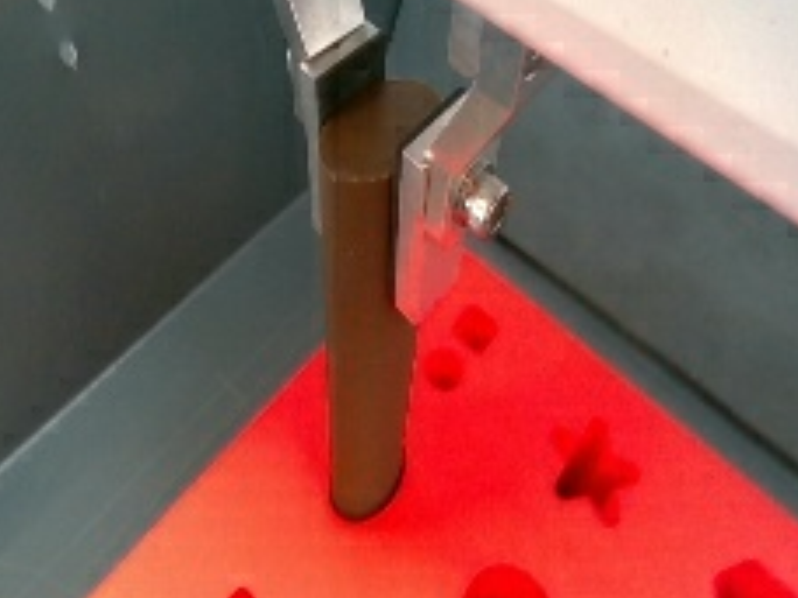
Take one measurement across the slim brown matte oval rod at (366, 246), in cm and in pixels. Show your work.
Physical size ≈ 12.7 cm
Edges: (343, 515), (381, 87)
Apparent size = √((381 − 343)² + (515 − 87)²) = 430 px
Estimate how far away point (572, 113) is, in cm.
33.2
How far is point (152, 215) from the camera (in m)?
0.297
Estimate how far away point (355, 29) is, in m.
0.126
